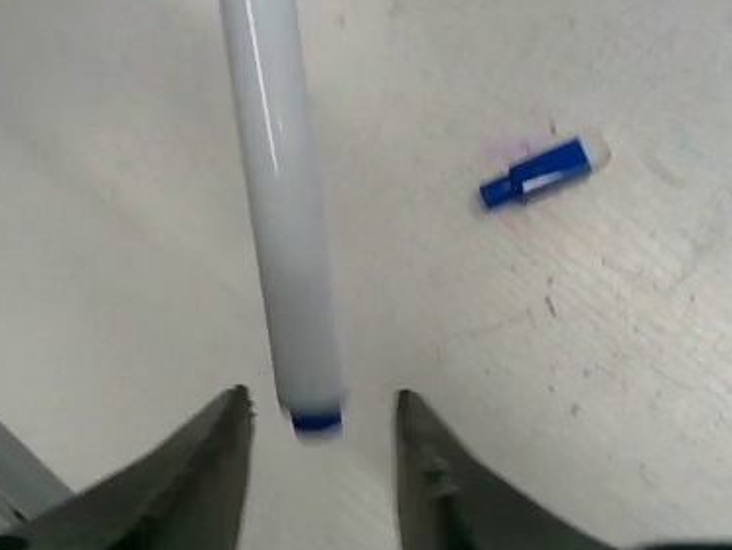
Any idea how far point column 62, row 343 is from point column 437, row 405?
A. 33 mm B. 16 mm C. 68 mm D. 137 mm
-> D.
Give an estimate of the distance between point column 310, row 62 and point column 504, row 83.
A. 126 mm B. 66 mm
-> B.
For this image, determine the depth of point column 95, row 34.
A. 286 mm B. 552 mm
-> A.
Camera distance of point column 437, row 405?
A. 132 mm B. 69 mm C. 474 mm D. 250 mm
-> D.
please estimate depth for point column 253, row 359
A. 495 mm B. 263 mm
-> B.
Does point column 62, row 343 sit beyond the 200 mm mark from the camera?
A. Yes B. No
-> A.
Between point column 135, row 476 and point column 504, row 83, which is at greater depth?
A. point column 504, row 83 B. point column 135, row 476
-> A.
